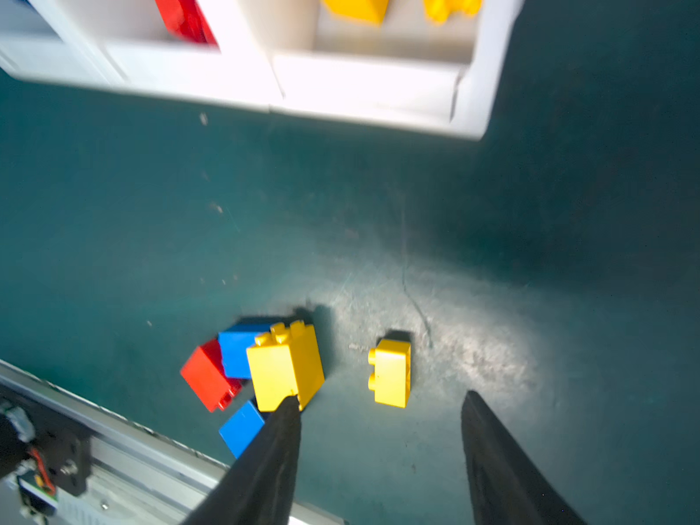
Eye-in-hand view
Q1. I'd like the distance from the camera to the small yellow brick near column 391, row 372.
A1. 178 mm

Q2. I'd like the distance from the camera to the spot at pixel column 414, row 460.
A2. 198 mm

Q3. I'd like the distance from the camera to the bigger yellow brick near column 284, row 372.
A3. 188 mm

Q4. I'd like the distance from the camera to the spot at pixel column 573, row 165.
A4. 139 mm

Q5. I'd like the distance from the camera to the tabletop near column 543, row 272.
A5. 152 mm

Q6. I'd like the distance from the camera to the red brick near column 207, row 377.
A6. 234 mm

